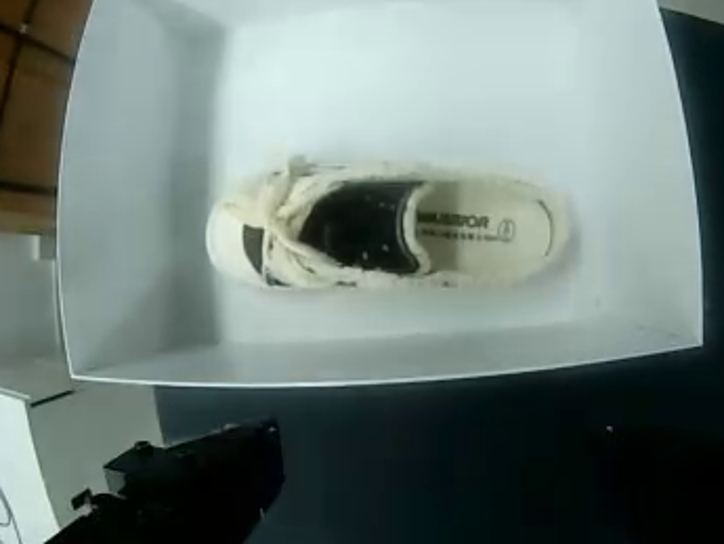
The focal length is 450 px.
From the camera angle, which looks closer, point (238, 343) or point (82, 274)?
point (82, 274)

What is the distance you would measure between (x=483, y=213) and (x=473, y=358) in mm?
117

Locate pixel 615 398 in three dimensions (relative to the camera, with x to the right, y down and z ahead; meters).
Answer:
(0.207, 0.107, 0.313)

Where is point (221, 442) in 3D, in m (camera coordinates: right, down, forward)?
(-0.033, 0.038, 0.093)

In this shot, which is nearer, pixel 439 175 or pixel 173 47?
pixel 439 175

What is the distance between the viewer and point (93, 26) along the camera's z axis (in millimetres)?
242

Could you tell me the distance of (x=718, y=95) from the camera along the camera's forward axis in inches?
11.48

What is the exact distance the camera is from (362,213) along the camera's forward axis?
27.6 centimetres

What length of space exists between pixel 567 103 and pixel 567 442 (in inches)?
11.15

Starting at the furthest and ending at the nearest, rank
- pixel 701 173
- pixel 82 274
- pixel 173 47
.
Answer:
pixel 173 47 → pixel 701 173 → pixel 82 274

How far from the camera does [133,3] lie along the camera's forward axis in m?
0.280

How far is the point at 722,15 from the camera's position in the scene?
92.4 centimetres

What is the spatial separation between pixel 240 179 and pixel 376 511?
0.306 meters

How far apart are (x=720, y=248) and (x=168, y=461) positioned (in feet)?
1.372

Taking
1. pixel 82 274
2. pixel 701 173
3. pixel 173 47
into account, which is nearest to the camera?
pixel 82 274

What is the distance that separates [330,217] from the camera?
283 mm

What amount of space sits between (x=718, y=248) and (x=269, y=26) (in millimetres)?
455

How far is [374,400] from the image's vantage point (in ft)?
1.135

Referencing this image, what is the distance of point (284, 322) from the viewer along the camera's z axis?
1.170 feet

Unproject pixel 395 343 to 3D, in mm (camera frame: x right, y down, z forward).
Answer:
(23, 51, 311)

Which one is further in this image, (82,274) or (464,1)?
(464,1)

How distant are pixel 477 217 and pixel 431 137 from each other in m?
0.078

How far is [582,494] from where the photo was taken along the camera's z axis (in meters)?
0.317
